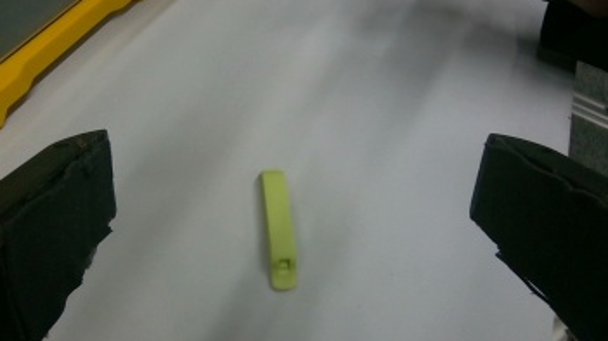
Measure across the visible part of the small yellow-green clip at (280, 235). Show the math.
True size ≈ 6.5 cm
Endpoints: (275, 169), (285, 290)
Apparent size = √((285 − 275)² + (290 − 169)²) = 121 px
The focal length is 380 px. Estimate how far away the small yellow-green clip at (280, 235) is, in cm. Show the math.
Depth = focal length × true size / apparent size = 380 × 6.5 / 121 = 20.4 cm
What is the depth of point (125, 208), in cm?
20.9
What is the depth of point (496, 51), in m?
0.302
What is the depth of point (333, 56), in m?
0.284
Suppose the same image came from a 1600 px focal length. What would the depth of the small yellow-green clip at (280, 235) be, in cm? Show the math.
Depth = focal length × true size / apparent size = 1600 × 6.5 / 121 = 86.0 cm
